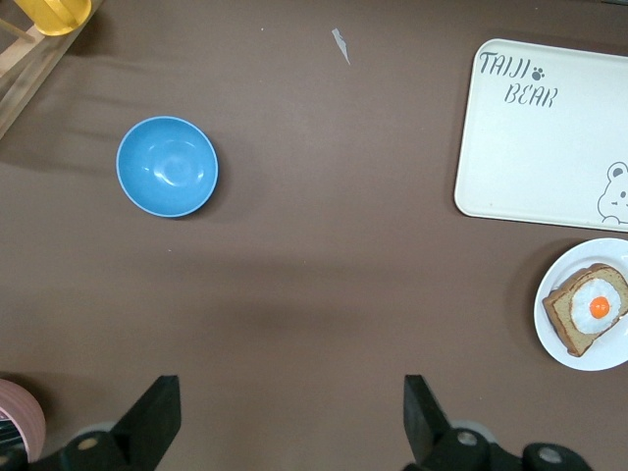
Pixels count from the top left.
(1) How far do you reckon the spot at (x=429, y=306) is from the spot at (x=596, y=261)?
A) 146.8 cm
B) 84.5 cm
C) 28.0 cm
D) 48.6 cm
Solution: C) 28.0 cm
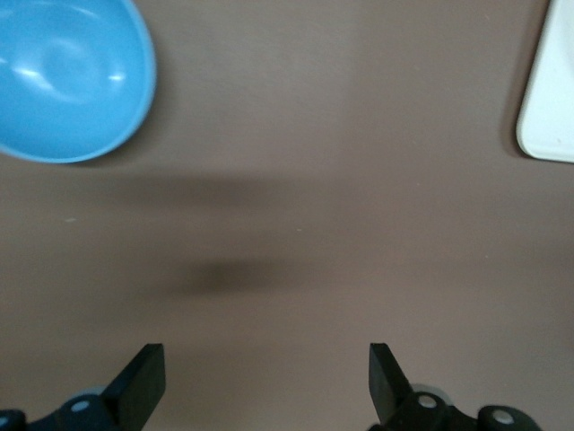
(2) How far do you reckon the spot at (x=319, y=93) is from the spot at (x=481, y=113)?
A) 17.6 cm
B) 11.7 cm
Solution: A) 17.6 cm
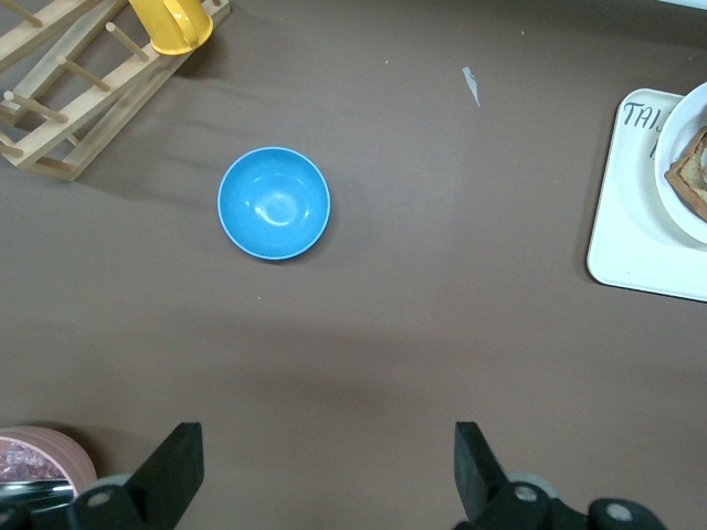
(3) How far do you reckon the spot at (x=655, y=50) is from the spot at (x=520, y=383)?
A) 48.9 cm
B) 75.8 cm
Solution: A) 48.9 cm
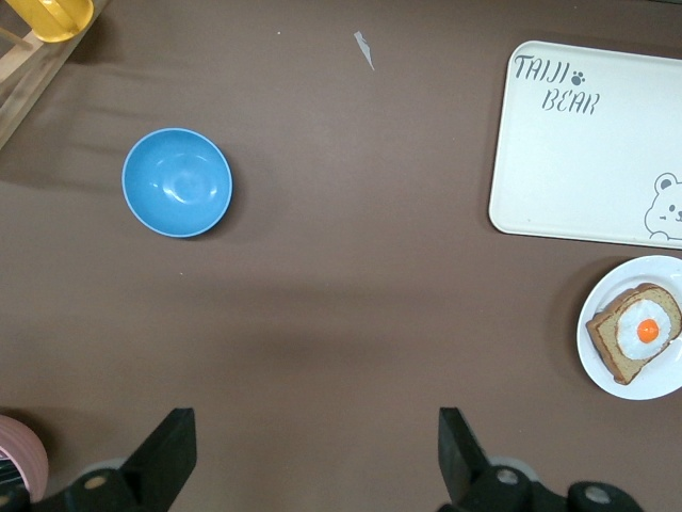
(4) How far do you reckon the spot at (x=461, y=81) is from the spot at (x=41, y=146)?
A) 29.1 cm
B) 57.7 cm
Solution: B) 57.7 cm
